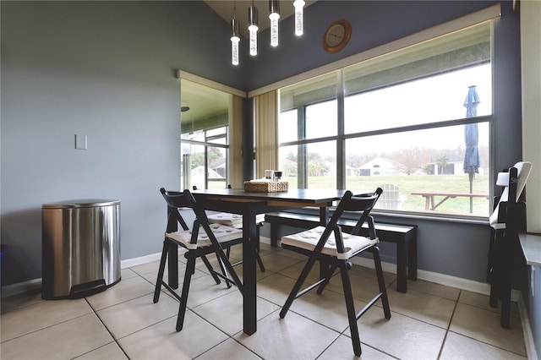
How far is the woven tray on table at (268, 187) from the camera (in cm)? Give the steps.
Edges: (243, 185), (288, 187)
Physical size ~ 36.4 cm
Size in the image = sqrt((288 - 243)**2 + (187 - 185)**2) = 45 px
Focal length ~ 250 px
Depth = focal length * physical size / size in the image = 250 * 36.4 / 45 = 202.2 cm
